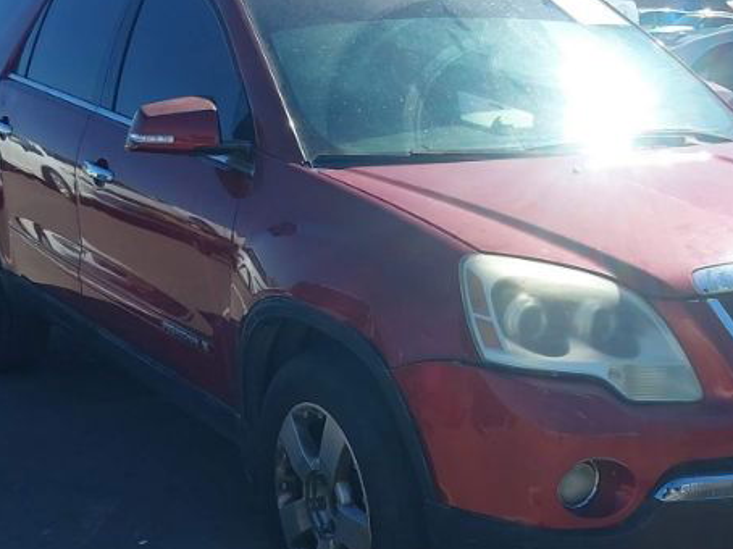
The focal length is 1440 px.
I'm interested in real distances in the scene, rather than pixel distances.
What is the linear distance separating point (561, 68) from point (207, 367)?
1518mm

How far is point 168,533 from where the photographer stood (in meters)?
4.93

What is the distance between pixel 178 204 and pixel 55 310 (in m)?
1.48

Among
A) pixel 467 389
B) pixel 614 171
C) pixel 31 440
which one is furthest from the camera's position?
pixel 31 440

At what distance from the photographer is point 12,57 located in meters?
6.25

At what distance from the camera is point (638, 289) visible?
3.40m

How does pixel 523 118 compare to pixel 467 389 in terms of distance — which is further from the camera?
pixel 523 118

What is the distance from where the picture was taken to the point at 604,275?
3435 mm

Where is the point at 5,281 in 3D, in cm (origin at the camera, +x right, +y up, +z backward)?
(-158, -4, -643)

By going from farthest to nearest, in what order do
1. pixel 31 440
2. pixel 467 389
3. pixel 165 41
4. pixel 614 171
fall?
1. pixel 31 440
2. pixel 165 41
3. pixel 614 171
4. pixel 467 389

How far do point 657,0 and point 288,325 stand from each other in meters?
51.3

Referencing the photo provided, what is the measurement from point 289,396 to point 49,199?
212 centimetres

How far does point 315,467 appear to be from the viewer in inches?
154

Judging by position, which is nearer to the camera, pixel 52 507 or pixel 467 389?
pixel 467 389

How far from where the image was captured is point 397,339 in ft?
11.5

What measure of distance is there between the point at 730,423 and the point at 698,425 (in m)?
0.08

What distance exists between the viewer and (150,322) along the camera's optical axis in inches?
196

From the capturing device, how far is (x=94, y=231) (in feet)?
17.4

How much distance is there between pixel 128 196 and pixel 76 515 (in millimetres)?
1153

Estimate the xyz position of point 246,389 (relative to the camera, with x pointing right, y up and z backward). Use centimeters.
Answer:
(-36, -34, -428)

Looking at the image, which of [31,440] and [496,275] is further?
[31,440]

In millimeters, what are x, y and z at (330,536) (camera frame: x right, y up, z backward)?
(-99, -715, -3891)

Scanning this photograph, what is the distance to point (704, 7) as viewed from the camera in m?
46.9
